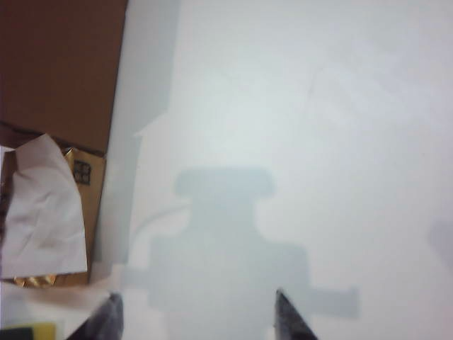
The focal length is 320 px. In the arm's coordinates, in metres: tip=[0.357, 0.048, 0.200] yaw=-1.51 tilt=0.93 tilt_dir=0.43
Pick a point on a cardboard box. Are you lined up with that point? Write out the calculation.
Cardboard box: at (60, 46)
Where the gripper would land if lowered vertically: (318, 279)
Error right in the image ~ -0.206 m
Error up in the image ~ 0.203 m
Image right, in the arm's axes = (cos(yaw), sin(yaw)) = (cos(-1.51), sin(-1.51)) = (0.061, -0.998)
Image up, in the arm's axes = (-sin(yaw), cos(yaw)) = (0.998, 0.061)
Move = error right * image right + error up * image up = -0.206 * (0.061, -0.998) + 0.203 * (0.998, 0.061) = (0.190, 0.218) m
Goal = tip + move = (0.357, 0.048) + (0.190, 0.218) = (0.547, 0.266) m
Length of the move = sqrt(0.190**2 + 0.218**2) = 0.289 m
Lined up (within 0.02 m)? 0.289 >= 0.02, so no
